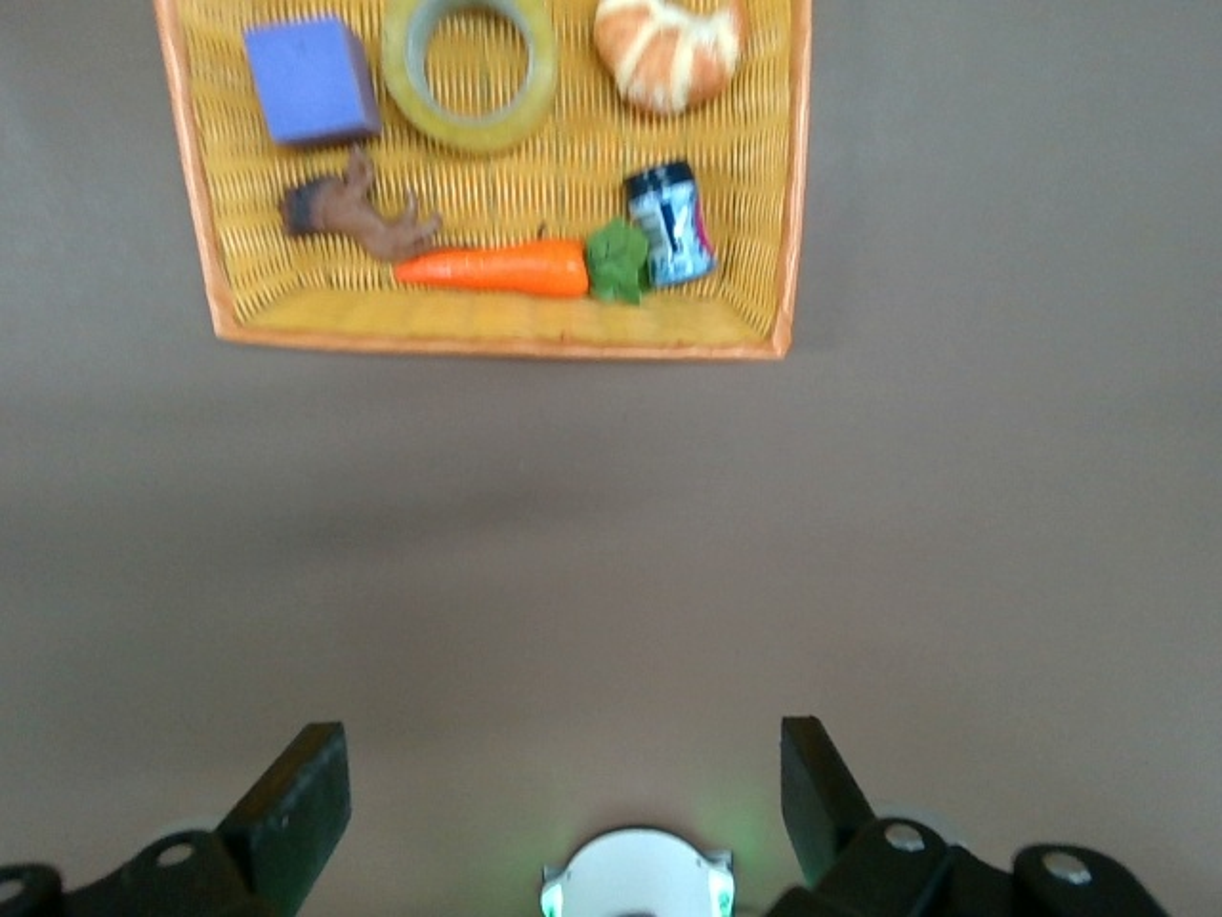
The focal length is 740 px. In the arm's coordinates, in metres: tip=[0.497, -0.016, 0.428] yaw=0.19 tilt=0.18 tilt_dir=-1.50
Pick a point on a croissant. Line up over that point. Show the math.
Croissant: pixel (673, 58)
Spot straight below the gripper: (606, 379)
Error right in the image ≈ 0.046 m
Error up in the image ≈ 0.217 m
Image right, in the arm's axes = (cos(yaw), sin(yaw)) = (cos(0.19), sin(0.19)) = (0.982, 0.189)
Image up, in the arm's axes = (-sin(yaw), cos(yaw)) = (-0.189, 0.982)
Move = error right * image right + error up * image up = 0.046 * (0.982, 0.189) + 0.217 * (-0.189, 0.982) = (0.004, 0.222) m
New position = tip + move = (0.497, -0.016) + (0.004, 0.222) = (0.501, 0.206) m
Length of the move = sqrt(0.004^2 + 0.222^2) = 0.222 m
Lined up already (within 0.02 m)? 0.222 >= 0.02, so no
